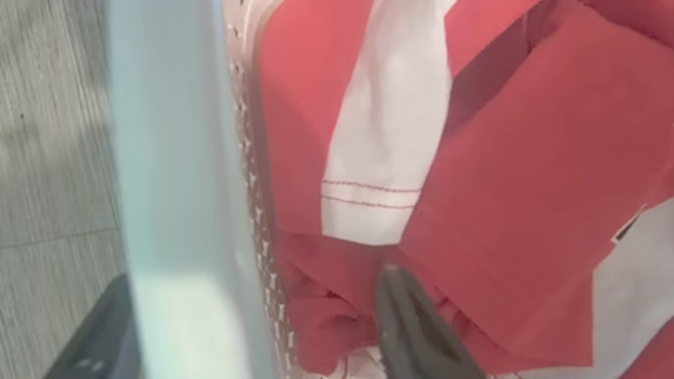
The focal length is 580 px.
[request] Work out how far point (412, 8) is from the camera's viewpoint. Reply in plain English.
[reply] From where the picture was taken, point (412, 8) is about 167 millimetres away.
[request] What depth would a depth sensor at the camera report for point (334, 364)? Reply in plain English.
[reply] The distance between the lens and point (334, 364) is 191 millimetres.
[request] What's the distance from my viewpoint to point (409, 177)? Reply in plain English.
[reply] Point (409, 177) lies at roughly 175 millimetres from the camera.
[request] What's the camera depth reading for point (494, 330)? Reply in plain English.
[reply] The range from the camera to point (494, 330) is 171 millimetres.
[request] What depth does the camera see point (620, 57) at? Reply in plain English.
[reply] The depth of point (620, 57) is 163 millimetres.
